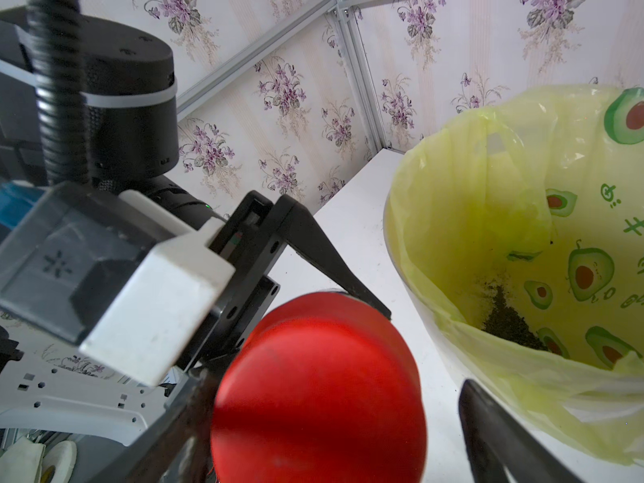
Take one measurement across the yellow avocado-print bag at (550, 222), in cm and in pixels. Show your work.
Real size ≈ 28.8 cm
Opposite edges: (550, 85), (550, 435)
Size in pixels = 435 - 85 = 350 px
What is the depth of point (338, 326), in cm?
7.8
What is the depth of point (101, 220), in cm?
6.9
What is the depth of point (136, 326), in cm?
6.9
